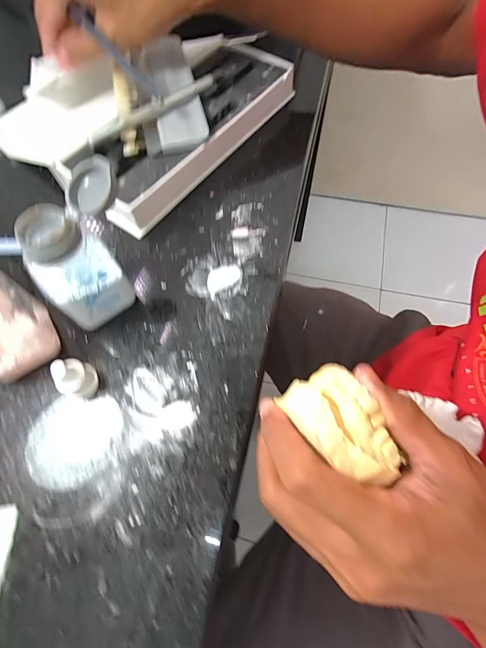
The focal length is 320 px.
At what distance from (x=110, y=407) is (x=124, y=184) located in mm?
160

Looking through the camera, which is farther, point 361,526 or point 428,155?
point 428,155

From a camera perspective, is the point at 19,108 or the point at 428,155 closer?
the point at 19,108

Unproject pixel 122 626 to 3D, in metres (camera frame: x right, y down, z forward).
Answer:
(-0.054, 0.136, 0.143)

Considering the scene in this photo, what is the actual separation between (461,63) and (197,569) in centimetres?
45.0

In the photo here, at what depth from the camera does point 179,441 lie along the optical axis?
7.02 inches

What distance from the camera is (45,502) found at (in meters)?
0.166

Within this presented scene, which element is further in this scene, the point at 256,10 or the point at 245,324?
the point at 256,10

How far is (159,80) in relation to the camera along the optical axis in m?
0.278

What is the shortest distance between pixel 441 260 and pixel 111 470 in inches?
47.97

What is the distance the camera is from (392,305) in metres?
1.074

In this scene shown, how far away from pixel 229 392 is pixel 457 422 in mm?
167

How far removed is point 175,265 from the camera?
0.229m

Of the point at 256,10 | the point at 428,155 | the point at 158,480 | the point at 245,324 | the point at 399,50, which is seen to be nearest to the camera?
the point at 158,480

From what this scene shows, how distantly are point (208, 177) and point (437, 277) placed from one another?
41.37 inches

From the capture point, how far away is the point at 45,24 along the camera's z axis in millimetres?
242

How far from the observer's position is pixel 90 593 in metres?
0.149

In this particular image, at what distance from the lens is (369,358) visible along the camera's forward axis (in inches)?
16.99

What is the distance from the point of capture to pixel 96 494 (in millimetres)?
168

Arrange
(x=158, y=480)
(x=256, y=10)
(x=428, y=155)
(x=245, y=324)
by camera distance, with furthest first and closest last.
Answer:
(x=428, y=155)
(x=256, y=10)
(x=245, y=324)
(x=158, y=480)

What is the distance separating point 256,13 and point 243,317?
0.241 meters

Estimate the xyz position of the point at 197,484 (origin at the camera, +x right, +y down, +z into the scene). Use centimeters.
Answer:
(-2.4, 8.4, 16.8)

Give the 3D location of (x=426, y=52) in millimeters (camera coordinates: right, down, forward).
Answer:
(165, -244, 290)
